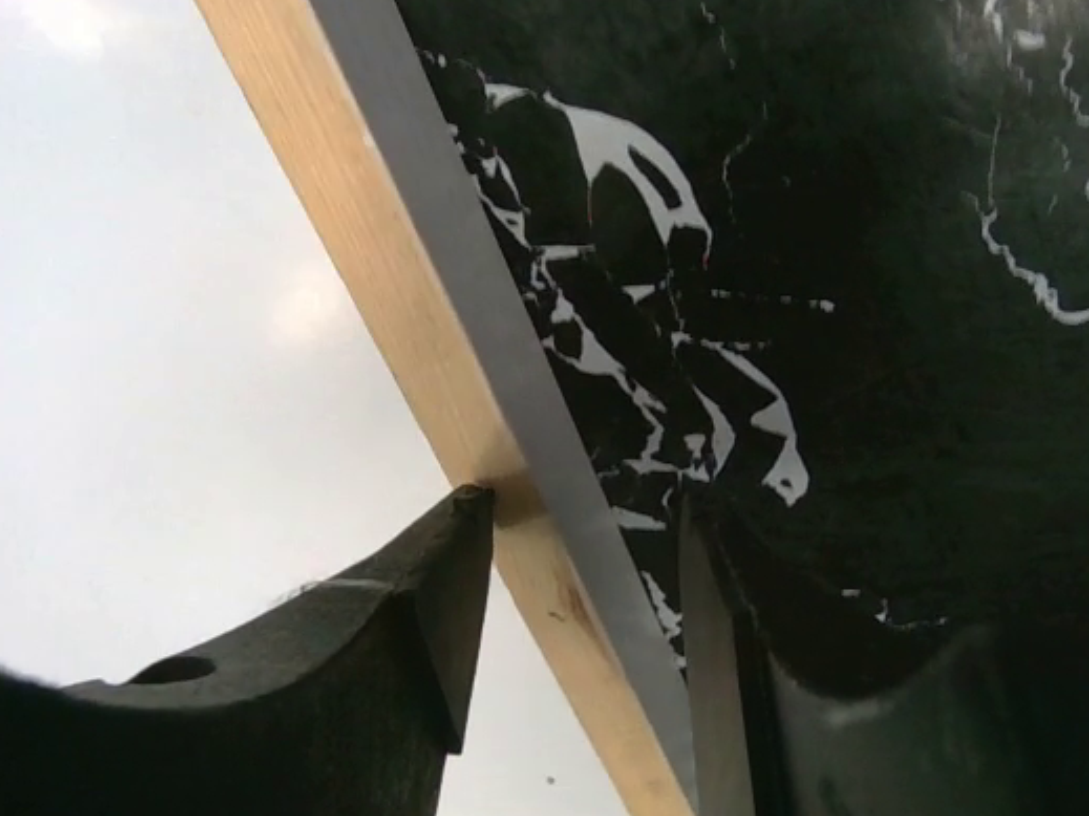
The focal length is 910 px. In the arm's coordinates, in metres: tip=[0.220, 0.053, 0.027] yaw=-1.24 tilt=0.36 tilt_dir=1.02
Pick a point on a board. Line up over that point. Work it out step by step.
Board: at (993, 179)
Going straight down, the gripper lands at: (606, 438)
Gap right in the picture ≈ 0.054 m
Gap up in the picture ≈ 0.053 m
Picture right, in the arm's axes = (cos(yaw), sin(yaw)) = (cos(-1.24), sin(-1.24)) = (0.325, -0.946)
Picture up, in the arm's axes = (-sin(yaw), cos(yaw)) = (0.946, 0.325)
Move = gap right × picture right + gap up × picture up = 0.054 × (0.325, -0.946) + 0.053 × (0.946, 0.325) = (0.068, -0.034) m
Target = tip + move = (0.220, 0.053) + (0.068, -0.034) = (0.288, 0.019) m
Length of the move = √(0.068² + (-0.034)²) = 0.076 m
Lined up already (within 0.02 m)? 0.076 ≥ 0.02, so no
